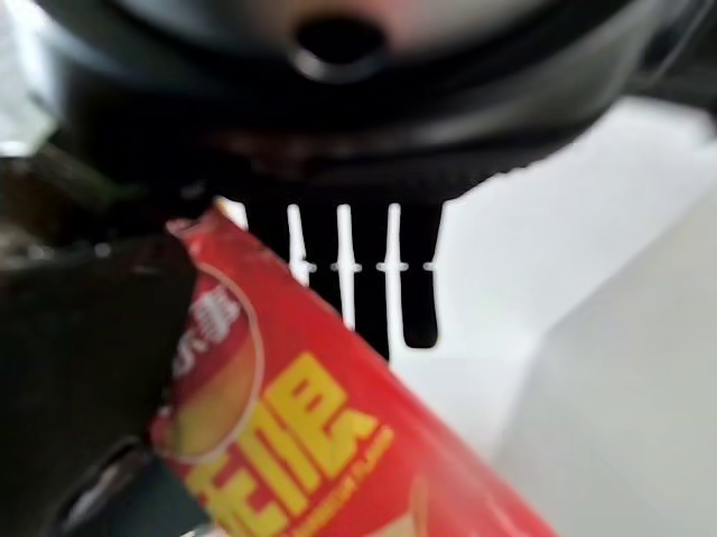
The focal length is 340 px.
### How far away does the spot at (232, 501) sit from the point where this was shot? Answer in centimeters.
Around 7.2 cm.

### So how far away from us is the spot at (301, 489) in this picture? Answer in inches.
Around 2.7 in.

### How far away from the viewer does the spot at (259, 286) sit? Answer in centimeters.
Around 7.1 cm.

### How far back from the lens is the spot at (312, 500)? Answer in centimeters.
Around 6.9 cm.

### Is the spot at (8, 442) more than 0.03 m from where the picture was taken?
Yep.

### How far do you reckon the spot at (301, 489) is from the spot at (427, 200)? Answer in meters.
Around 0.068 m.

